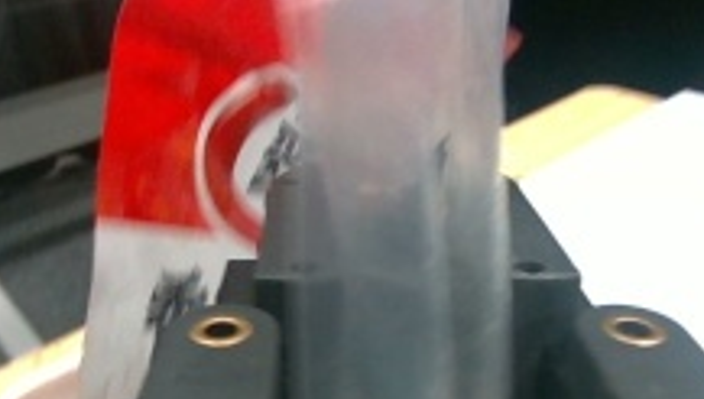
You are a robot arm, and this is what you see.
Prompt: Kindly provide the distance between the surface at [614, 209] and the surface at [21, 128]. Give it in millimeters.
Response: About 1345 mm apart.

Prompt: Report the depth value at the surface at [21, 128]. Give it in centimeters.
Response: About 148.5 cm.

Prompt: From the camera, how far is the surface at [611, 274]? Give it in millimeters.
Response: Depth: 406 mm.

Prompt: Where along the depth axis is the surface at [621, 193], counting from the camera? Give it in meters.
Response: Close to 0.489 m.

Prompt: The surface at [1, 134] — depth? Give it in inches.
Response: I'd say 57.5 in.

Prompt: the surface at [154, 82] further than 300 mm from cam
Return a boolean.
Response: false

